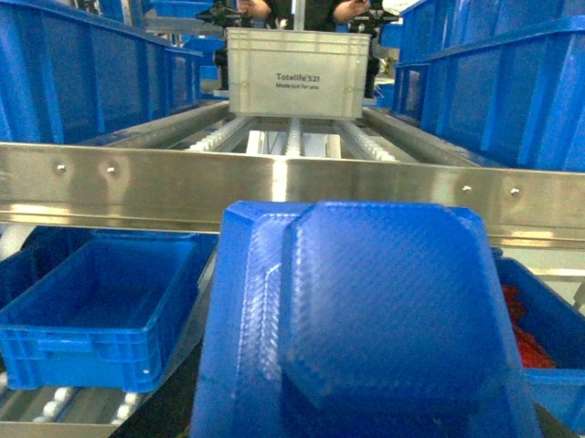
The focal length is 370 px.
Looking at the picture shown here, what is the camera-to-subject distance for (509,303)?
3.281 feet

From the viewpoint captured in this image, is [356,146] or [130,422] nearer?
[130,422]

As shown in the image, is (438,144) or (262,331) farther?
(438,144)

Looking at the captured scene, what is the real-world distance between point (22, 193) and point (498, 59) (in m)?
0.620

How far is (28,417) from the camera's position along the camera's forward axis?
731 mm

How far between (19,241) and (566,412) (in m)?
1.365

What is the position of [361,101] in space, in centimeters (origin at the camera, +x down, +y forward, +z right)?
(-36.1, 104.6, 17.2)

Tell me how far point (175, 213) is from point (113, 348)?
0.445 meters

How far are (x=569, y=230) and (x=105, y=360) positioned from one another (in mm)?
812

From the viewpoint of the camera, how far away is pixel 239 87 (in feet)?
3.387

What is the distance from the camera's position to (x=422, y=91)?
3.202 feet

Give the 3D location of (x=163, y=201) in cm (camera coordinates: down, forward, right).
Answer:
(-3.2, 42.8, -15.9)

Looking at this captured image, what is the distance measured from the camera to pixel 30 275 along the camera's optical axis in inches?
41.22

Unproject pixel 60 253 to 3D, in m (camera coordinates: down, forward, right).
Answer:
(0.080, 1.189, -0.776)

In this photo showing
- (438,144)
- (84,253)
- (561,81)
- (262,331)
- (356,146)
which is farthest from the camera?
(84,253)

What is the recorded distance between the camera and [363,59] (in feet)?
3.301

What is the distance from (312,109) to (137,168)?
734 mm

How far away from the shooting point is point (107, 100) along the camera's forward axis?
0.559 meters

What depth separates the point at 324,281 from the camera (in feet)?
0.216

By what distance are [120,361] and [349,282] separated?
2.650 feet

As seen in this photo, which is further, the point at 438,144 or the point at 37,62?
the point at 438,144

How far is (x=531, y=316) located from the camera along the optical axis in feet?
3.271

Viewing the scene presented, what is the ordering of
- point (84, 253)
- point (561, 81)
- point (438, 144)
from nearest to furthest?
point (561, 81) → point (438, 144) → point (84, 253)
